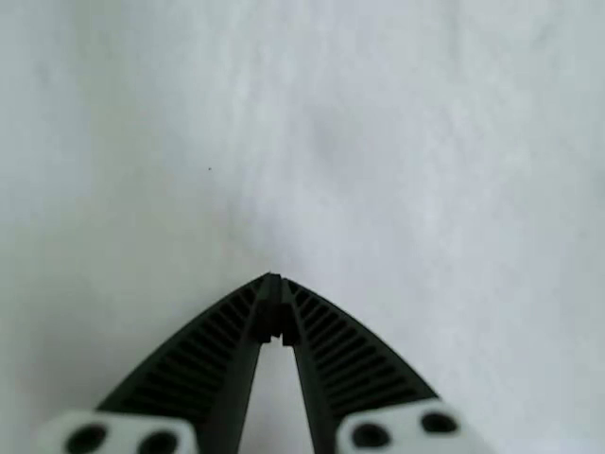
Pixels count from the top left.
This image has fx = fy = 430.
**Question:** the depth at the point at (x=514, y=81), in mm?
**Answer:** That's 128 mm.

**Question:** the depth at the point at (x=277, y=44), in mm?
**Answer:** That's 141 mm.

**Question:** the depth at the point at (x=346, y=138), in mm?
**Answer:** That's 137 mm.

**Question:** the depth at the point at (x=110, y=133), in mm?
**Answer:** That's 153 mm.

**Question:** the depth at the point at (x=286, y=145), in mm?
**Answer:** That's 141 mm.

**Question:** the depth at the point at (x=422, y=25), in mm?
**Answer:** That's 132 mm.

